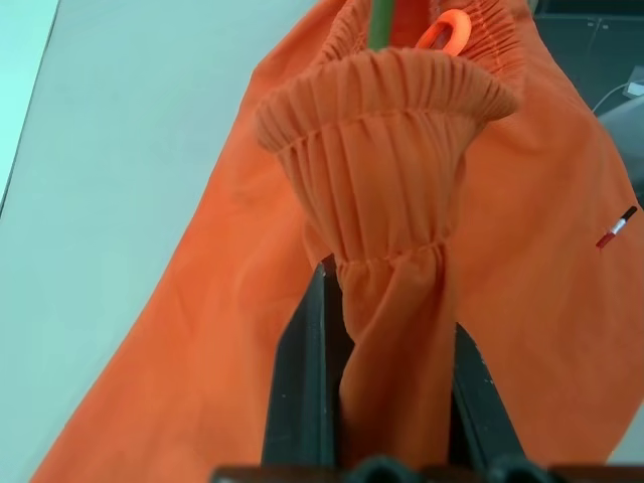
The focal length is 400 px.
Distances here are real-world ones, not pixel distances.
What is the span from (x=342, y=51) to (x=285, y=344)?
65mm

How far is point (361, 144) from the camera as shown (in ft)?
0.198

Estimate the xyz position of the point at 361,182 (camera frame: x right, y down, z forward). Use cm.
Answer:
(0.6, -0.9, 6.1)

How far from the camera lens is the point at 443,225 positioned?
2.47 inches

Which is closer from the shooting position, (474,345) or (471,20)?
(474,345)

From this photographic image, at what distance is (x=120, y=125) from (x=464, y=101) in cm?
36.7

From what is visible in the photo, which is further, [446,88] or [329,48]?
[329,48]

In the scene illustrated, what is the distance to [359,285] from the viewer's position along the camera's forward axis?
0.209 ft

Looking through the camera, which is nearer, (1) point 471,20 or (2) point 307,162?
(2) point 307,162

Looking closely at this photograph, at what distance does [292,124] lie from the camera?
0.205 feet

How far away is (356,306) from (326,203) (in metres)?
0.017

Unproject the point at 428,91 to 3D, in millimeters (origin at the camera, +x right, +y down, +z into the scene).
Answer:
(16, -23, 61)

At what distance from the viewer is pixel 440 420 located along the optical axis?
63 millimetres

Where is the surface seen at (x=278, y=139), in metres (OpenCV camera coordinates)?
(-0.007, -0.017, 0.065)

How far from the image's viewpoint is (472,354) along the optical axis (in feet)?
0.218

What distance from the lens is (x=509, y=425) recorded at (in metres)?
0.060

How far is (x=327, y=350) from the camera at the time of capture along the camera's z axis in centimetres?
6.3

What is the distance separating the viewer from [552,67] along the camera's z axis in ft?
0.603

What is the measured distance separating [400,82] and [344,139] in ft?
0.041

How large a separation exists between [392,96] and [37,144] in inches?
16.40

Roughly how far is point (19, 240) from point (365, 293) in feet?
1.190
